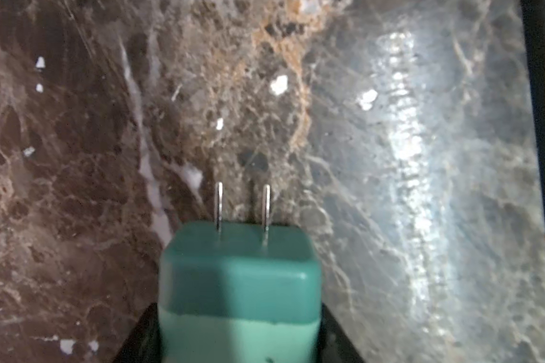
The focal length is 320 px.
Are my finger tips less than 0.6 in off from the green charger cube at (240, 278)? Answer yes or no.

No

